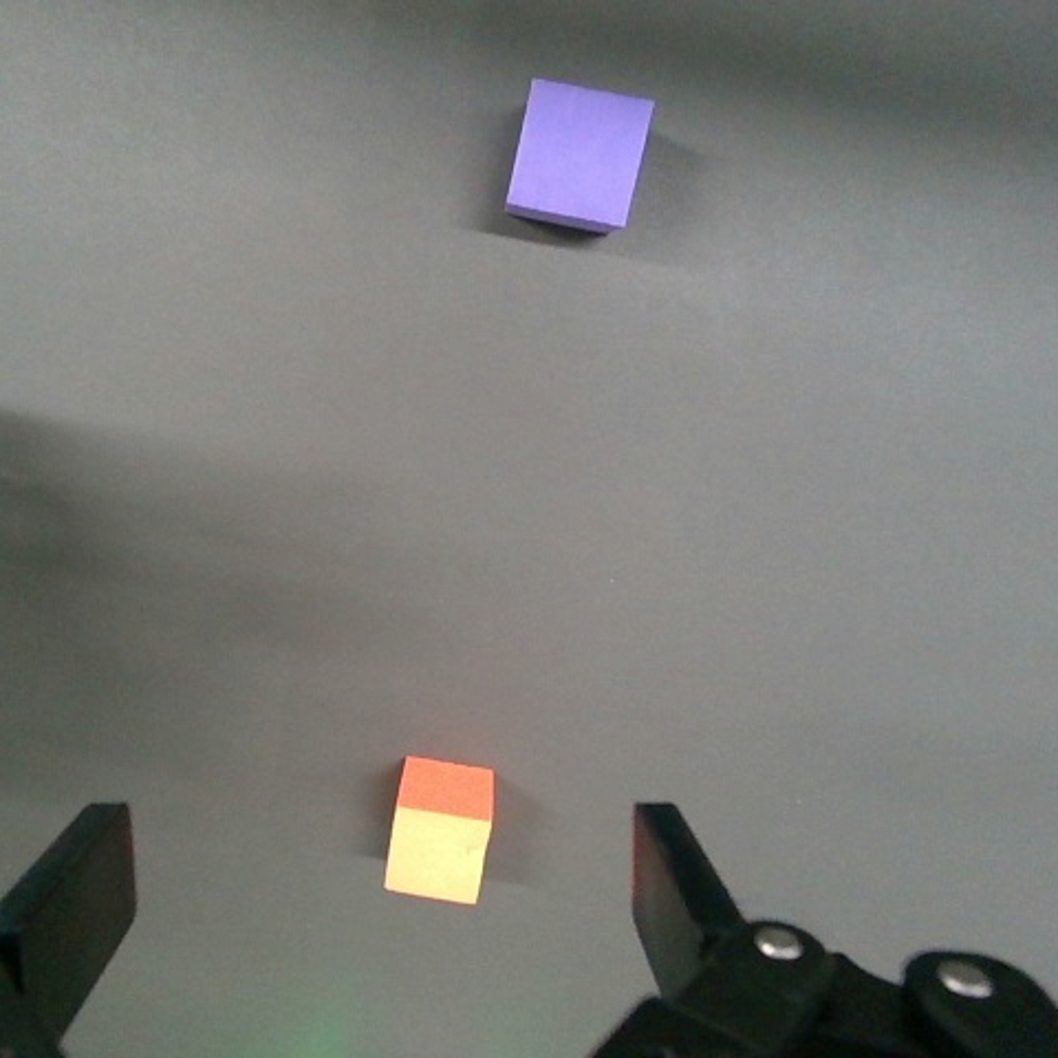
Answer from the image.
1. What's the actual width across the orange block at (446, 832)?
The orange block at (446, 832): about 6.3 centimeters.
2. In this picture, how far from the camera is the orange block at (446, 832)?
About 53.2 centimeters.
